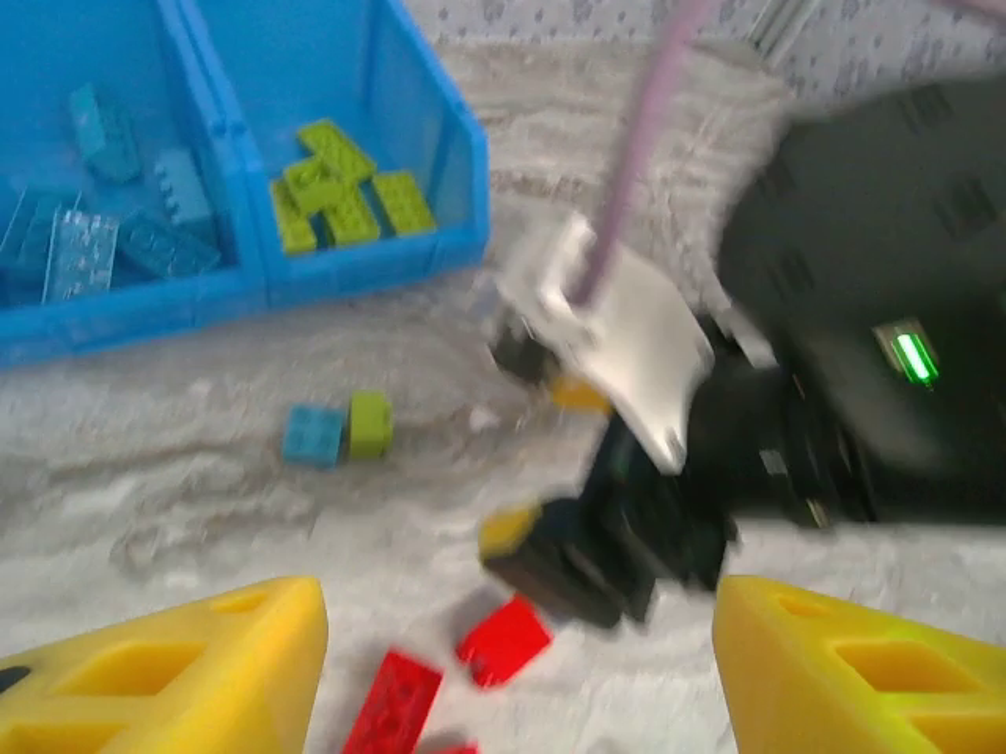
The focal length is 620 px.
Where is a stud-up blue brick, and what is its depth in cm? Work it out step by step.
Position in the image: (102, 129)
Edge pixels: (92, 84), (115, 180)
Span in the image = √((115 - 92)² + (180 - 84)²) = 99 px
Real span ≈ 7.2 cm
Distance = focal length · real span / span in the image = 620 · 7.2 / 99 = 45.1 cm
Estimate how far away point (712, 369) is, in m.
0.210
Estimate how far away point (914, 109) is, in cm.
10.9
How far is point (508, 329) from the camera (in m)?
0.179
